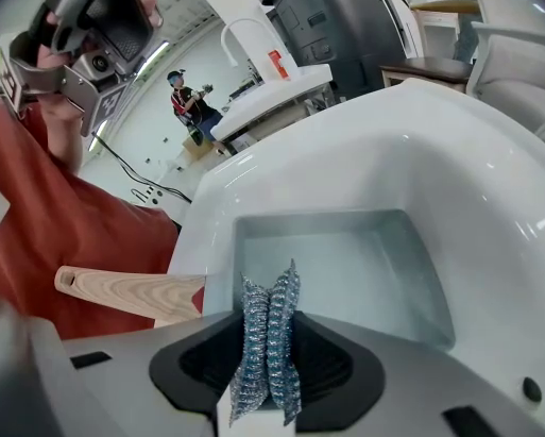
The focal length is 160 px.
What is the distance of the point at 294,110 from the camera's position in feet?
1.867

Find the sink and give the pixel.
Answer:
(409, 167)

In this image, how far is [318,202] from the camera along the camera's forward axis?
16.0 centimetres

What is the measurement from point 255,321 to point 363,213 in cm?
15.3

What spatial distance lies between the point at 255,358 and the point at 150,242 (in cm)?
23.0

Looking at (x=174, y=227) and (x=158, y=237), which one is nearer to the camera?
(x=158, y=237)

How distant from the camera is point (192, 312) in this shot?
9.7 cm

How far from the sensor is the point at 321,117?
0.705ft

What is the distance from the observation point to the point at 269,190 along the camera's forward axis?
0.595ft

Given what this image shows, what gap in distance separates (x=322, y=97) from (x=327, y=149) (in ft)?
1.707

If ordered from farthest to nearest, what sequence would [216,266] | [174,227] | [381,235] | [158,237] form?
[174,227]
[158,237]
[381,235]
[216,266]

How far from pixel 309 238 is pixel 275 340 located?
12.0 centimetres

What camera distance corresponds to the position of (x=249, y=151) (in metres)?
0.254

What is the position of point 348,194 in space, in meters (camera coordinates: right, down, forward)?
(0.082, -0.027, 0.164)

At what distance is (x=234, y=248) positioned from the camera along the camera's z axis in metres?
0.138

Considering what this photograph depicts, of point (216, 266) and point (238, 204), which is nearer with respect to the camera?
point (216, 266)

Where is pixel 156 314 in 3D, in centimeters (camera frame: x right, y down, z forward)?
(-8.7, 6.9, 9.1)

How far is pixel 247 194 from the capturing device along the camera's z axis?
0.634 ft
